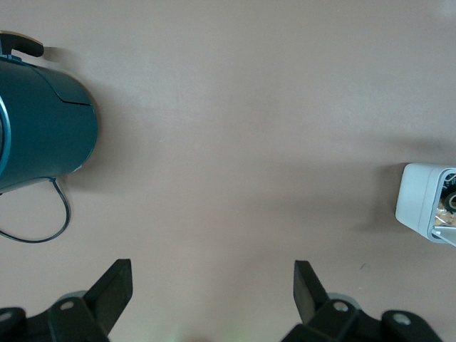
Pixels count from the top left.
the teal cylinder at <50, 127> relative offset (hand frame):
Left by 28 cm, up by 11 cm, forward by 29 cm
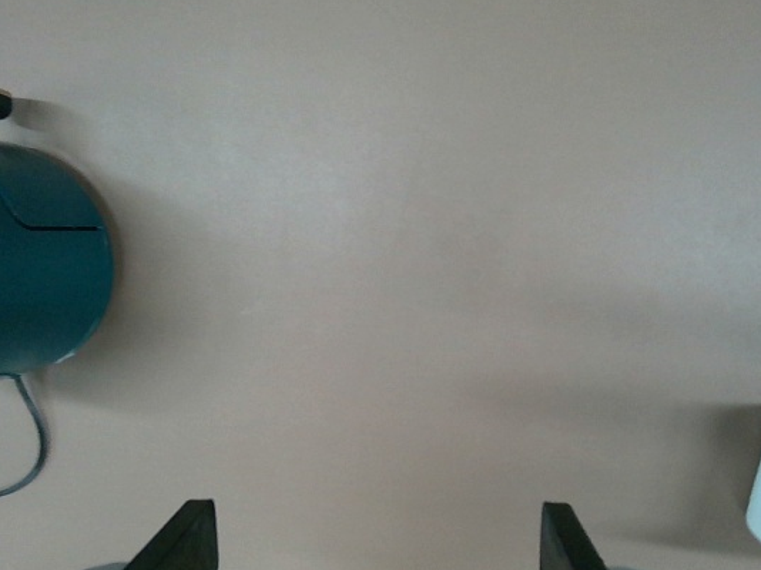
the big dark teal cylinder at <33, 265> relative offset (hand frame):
Left by 31 cm, up by 9 cm, forward by 30 cm
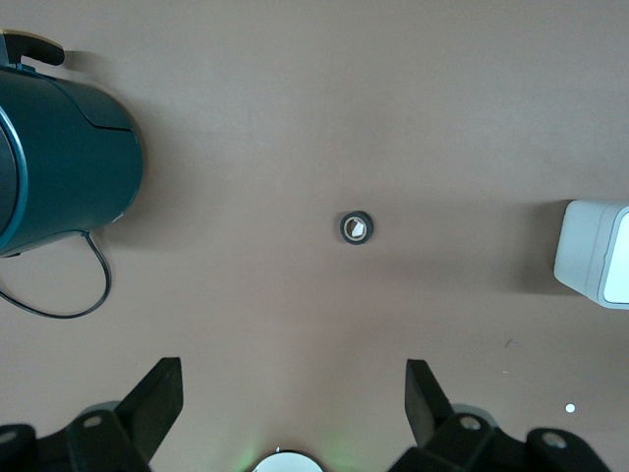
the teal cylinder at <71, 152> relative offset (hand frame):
Left by 27 cm, up by 14 cm, forward by 28 cm
